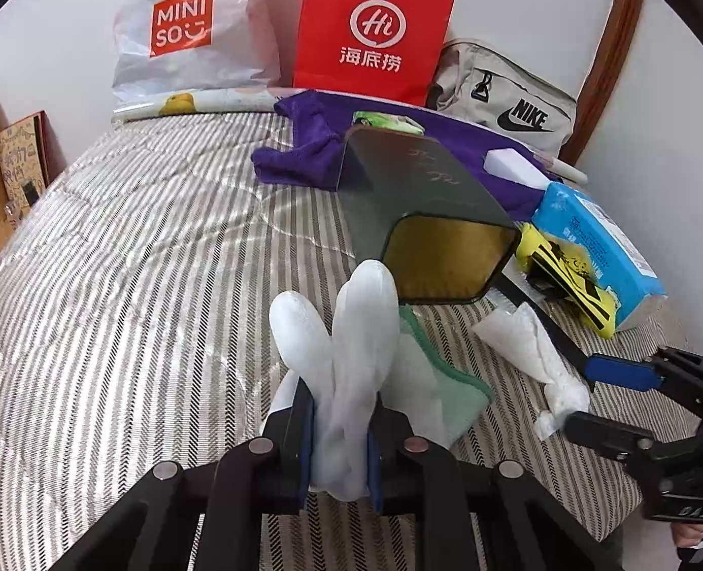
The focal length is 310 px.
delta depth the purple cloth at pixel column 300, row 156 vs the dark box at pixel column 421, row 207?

The distance from the camera to the purple cloth at pixel column 300, row 156 exceeds that to the dark box at pixel column 421, row 207 by 3.6 inches.

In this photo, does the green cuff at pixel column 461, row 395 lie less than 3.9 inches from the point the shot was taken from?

Nope

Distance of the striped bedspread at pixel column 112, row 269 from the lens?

Looking through the camera, the striped bedspread at pixel column 112, row 269 is about 6.0 inches away.

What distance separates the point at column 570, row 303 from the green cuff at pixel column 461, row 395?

The distance of the point at column 570, row 303 from the green cuff at pixel column 461, row 395 is about 6.3 inches.

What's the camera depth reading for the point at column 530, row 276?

Looking through the camera, the point at column 530, row 276 is about 8.5 inches away.

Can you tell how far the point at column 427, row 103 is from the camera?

From where the picture was taken, the point at column 427, row 103 is about 20.1 inches away.

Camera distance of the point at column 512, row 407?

Looking through the camera, the point at column 512, row 407 is about 5.7 inches away.

